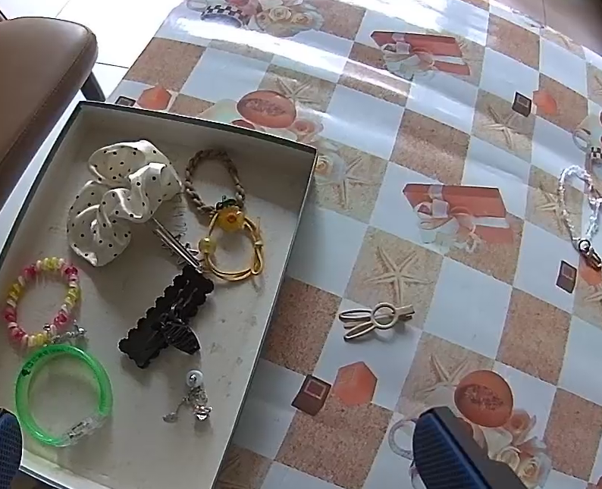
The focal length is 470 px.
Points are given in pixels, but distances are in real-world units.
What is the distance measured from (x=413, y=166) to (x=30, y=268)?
32.8 cm

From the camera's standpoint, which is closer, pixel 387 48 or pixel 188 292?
pixel 188 292

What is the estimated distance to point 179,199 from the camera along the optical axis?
1.177 feet

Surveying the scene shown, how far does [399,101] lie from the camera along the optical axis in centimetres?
41.5

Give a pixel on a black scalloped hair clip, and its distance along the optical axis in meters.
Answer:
(164, 328), 0.300 meters

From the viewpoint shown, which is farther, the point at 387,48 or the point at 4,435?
the point at 387,48

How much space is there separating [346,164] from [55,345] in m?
0.27

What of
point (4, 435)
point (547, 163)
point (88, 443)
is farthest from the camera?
point (547, 163)

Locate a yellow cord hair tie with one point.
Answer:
(229, 241)

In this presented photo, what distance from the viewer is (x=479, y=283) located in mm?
357

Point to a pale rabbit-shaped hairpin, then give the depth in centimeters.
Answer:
(377, 322), 33.4 centimeters

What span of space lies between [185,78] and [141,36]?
94.1 cm

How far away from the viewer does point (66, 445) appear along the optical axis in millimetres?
274

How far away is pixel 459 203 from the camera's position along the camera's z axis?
38.1 centimetres

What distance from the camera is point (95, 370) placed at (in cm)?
29.4

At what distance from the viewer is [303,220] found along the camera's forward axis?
36.5cm

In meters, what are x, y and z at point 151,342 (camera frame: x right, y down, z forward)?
(-0.104, 0.069, 0.311)

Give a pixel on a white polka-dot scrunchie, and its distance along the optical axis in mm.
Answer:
(119,207), 300 mm

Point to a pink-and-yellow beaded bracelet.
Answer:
(41, 311)

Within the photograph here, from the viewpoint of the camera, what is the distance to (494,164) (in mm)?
399

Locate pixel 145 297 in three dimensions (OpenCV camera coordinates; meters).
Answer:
(-0.114, 0.039, 0.329)

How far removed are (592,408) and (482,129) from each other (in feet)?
0.88

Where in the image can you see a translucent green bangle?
(64, 396)
